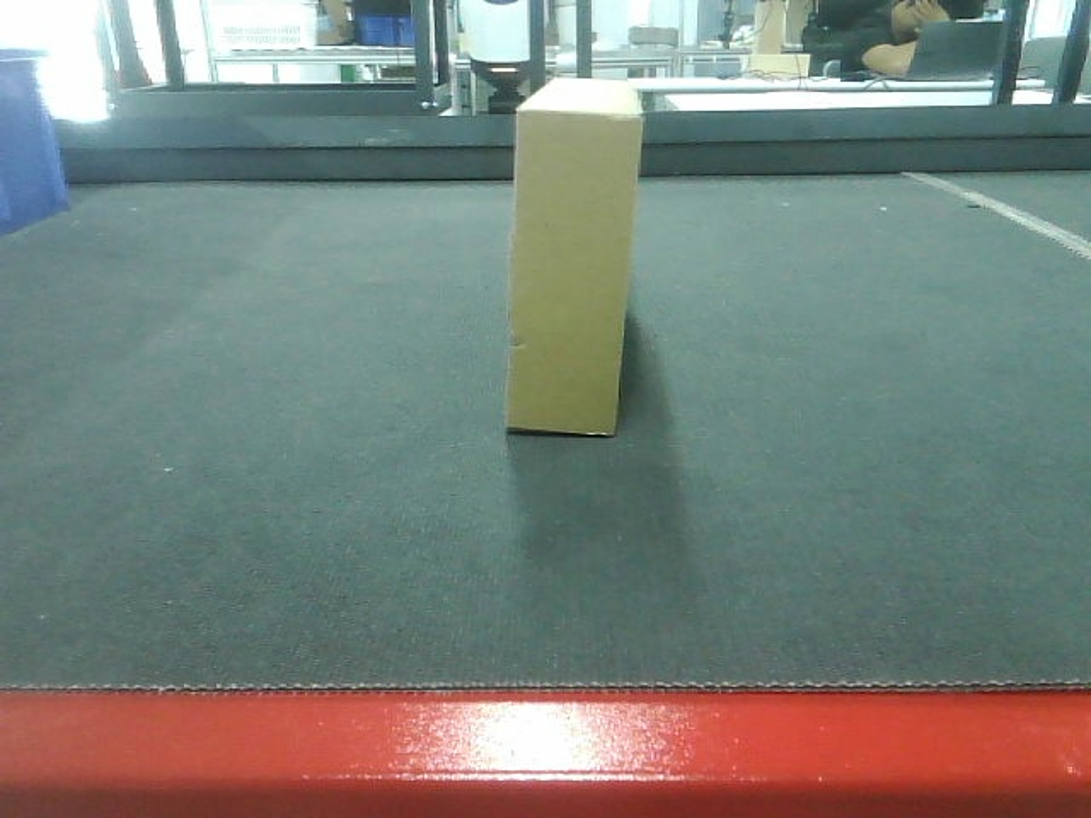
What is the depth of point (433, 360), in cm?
53.2
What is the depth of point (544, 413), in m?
0.405
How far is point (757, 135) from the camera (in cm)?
103.7
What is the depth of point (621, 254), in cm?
37.0
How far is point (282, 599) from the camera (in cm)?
30.4
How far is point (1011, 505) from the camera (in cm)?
35.1
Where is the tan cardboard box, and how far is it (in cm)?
(578, 142), 35.5 cm
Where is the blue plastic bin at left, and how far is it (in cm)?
(33, 176), 88.3 cm
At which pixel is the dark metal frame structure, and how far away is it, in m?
(418, 99), 1.792 m
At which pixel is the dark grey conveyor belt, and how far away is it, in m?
(254, 368), 0.528 m
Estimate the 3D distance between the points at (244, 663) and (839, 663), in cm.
19.1
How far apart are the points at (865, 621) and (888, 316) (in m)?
0.360
